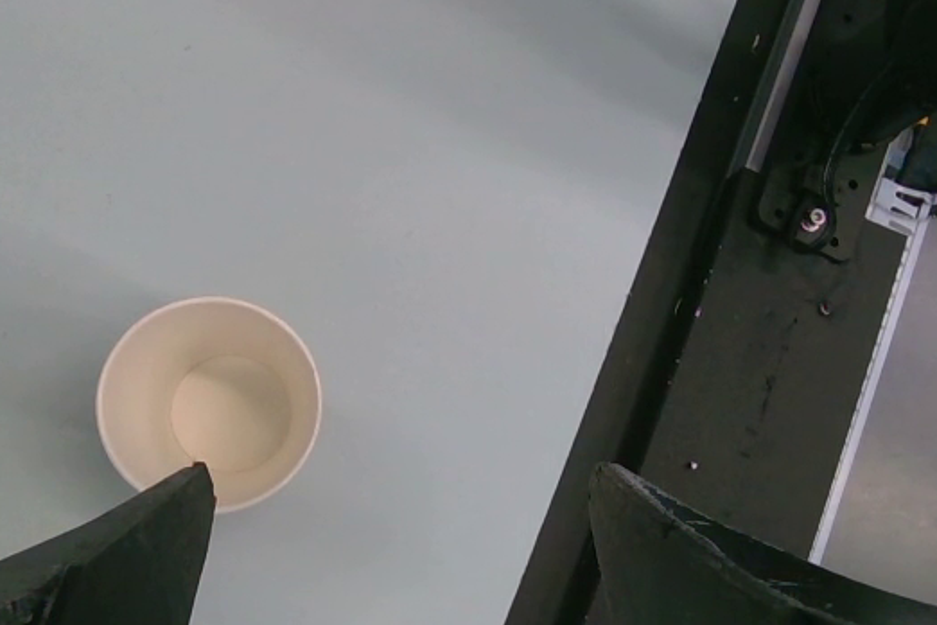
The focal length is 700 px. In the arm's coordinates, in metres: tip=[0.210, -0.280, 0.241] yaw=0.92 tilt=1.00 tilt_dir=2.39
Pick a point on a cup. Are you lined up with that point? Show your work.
Cup: pixel (210, 381)
Spot straight below the gripper: (338, 481)
Gap right in the image: about -0.068 m
Gap up in the image: about 0.054 m
Image right, in the arm's axes = (cos(yaw), sin(yaw)) = (cos(0.92), sin(0.92)) = (0.606, 0.796)
Image up, in the arm's axes = (-sin(yaw), cos(yaw)) = (-0.796, 0.606)
Move = gap right * image right + gap up * image up = -0.068 * (0.606, 0.796) + 0.054 * (-0.796, 0.606) = (-0.084, -0.021) m
Target = tip + move = (0.210, -0.280) + (-0.084, -0.021) = (0.126, -0.301) m
Distance to move = sqrt((-0.084)^2 + (-0.021)^2) = 0.087 m
Lined up (within 0.02 m)? 0.087 >= 0.02, so no
